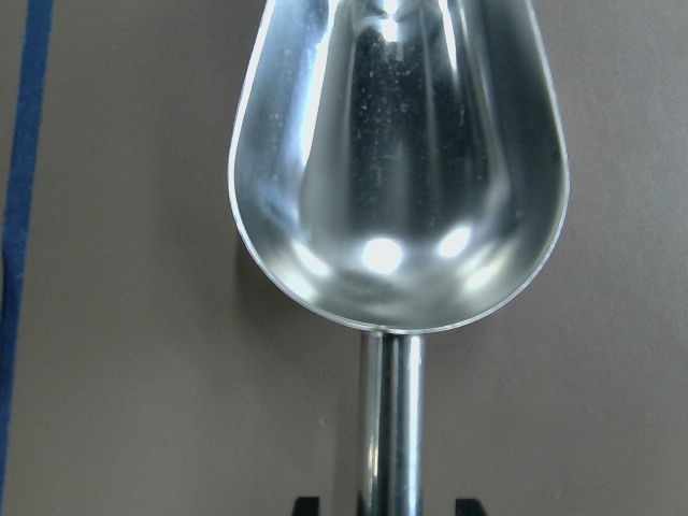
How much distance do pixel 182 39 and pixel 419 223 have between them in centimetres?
11.2

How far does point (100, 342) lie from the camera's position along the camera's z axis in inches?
7.35

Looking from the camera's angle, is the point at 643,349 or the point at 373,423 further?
the point at 643,349

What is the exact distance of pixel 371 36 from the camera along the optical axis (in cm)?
18.3

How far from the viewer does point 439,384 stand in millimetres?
186

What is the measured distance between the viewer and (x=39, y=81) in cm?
18.6

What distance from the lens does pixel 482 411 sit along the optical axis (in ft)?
0.611

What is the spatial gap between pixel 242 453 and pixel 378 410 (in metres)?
0.074

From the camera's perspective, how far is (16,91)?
18.6 cm

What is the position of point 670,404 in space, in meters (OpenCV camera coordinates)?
(0.122, 0.056, 0.186)

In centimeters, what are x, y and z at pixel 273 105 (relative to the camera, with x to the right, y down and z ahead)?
(-2.3, -4.8, 15.9)

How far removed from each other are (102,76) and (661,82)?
0.687 ft

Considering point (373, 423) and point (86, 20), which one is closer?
point (373, 423)

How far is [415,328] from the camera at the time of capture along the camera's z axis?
0.134 meters

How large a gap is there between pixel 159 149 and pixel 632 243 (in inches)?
7.10

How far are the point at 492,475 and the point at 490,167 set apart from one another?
0.114 metres

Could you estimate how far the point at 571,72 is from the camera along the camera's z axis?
186 millimetres

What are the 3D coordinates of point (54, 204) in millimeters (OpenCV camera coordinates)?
(-109, -19, 186)

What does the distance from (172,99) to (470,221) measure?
118mm

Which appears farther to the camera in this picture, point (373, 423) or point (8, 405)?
point (8, 405)

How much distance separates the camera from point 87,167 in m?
0.186
